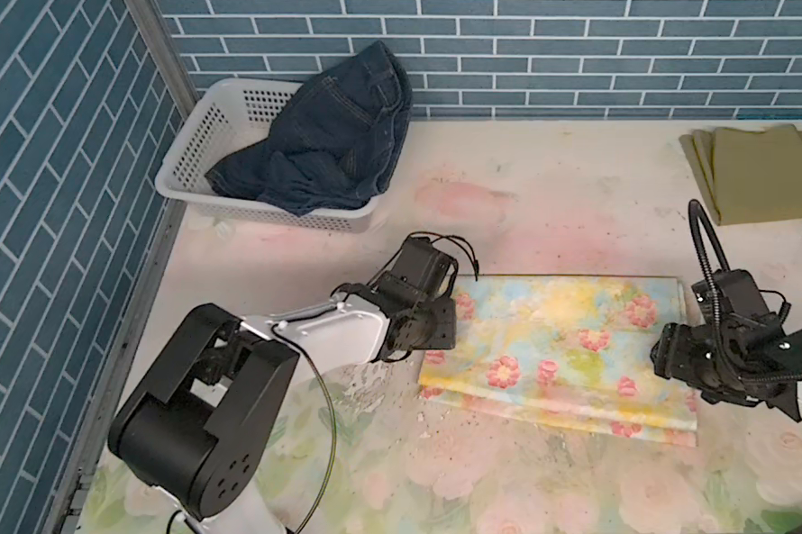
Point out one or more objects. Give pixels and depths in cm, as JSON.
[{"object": "olive green skirt", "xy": [780, 172], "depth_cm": 114.1}, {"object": "blue denim skirt", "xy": [341, 135], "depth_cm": 116.2}, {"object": "white plastic laundry basket", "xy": [233, 109], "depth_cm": 117.0}]
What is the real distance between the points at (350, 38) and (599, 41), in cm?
43.1
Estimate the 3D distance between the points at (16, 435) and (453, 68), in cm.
81.8
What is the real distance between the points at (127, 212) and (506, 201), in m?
0.61
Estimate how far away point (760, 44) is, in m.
1.16
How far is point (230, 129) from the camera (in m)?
1.18
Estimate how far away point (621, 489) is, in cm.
83.0
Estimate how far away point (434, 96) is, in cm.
123.6
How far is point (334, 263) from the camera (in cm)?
103.6
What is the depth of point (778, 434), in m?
0.87
